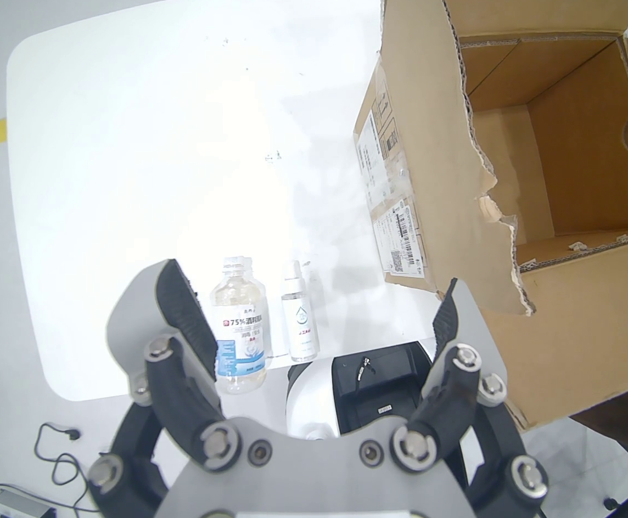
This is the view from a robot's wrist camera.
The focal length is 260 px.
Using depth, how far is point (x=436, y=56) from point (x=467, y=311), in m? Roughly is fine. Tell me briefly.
The vector from point (x=436, y=56) to point (x=467, y=311) has a length of 0.14 metres.

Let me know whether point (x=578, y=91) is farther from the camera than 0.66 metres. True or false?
False.

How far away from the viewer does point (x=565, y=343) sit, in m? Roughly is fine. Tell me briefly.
The estimated depth of point (x=565, y=343) from the camera is 0.20 metres.

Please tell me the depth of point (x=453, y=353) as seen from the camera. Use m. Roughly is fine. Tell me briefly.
Point (x=453, y=353) lies at roughly 0.08 metres from the camera.

